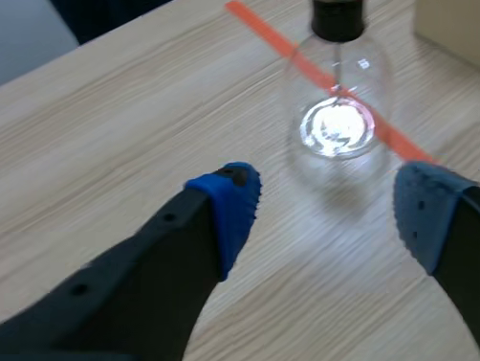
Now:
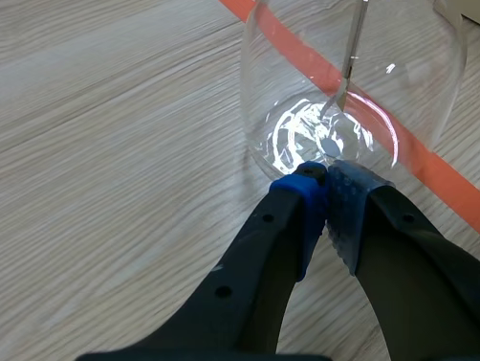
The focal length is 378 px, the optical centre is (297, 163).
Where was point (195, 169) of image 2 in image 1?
[261, 146]
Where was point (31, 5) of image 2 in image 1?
[158, 57]
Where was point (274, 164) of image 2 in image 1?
[306, 140]
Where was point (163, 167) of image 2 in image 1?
[244, 146]
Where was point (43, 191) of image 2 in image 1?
[184, 161]
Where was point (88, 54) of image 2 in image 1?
[195, 85]
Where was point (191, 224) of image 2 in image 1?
[261, 174]
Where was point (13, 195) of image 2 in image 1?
[170, 164]
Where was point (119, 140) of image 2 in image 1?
[219, 133]
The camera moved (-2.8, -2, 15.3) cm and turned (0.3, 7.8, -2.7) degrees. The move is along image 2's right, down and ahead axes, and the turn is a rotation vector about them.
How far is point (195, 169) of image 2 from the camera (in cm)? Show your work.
Same point in image 1: (261, 146)
Lens distortion: small
With the camera's turn undone = (261, 146) rotated by (-0.3, -7.8, 2.7) degrees = (209, 145)
Parallax in y = 145 - 169 = -24 px
Pixels from centre = 145 - 163 = -18 px
Depth = (focal length * move down - pixels from centre * move ahead) / parallax = (378 * (-2) - (-18) * 15.3) / (-24) = (-756 - (-275.4)) / (-24) = -480.6 / (-24) = 20.0 cm
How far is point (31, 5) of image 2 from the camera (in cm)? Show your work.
Same point in image 1: (158, 57)
Lens distortion: too large to triangulate
Depth ≈ 25.8 cm
